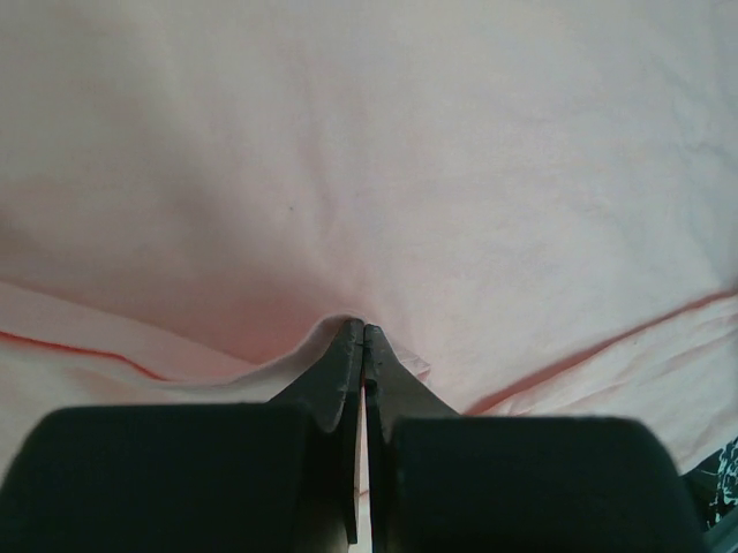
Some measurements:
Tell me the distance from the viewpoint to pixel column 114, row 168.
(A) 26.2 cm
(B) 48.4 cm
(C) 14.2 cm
(C)
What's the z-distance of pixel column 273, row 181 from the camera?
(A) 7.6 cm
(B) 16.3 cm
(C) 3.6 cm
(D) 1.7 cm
(B)
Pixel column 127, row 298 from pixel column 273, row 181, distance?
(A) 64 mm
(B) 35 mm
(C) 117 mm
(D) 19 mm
(A)
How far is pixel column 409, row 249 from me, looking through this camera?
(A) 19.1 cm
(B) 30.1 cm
(A)
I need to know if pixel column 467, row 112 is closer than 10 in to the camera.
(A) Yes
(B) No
(A)
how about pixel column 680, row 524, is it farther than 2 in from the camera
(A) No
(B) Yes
(A)
